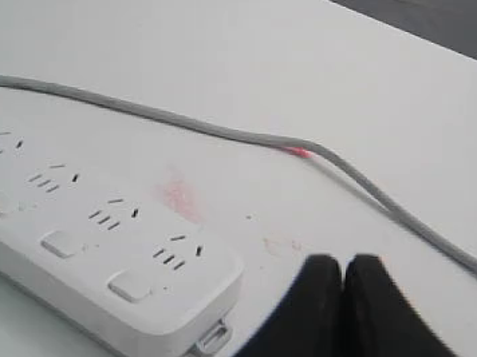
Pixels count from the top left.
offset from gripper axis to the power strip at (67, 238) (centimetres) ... left: 12.6 and down: 7.5
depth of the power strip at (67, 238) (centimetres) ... 31.5
